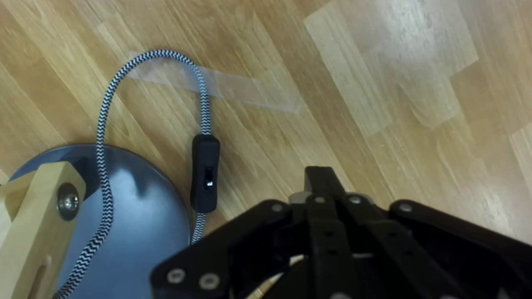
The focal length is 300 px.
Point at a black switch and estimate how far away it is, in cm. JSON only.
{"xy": [205, 143], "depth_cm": 22.0}
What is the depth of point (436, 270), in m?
0.08
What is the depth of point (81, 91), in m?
0.22
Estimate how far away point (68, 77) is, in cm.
21.6
